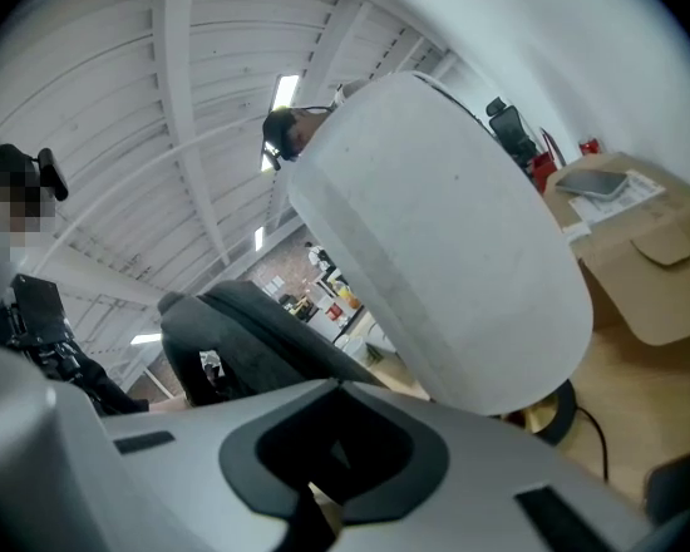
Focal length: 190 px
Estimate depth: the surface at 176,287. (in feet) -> 11.2 feet
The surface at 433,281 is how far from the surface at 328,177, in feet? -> 0.2 feet
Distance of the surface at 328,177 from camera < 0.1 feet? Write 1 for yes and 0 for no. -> 0
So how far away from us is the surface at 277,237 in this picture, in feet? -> 16.2 feet
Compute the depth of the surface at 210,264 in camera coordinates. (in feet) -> 12.7 feet
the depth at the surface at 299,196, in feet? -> 0.3 feet
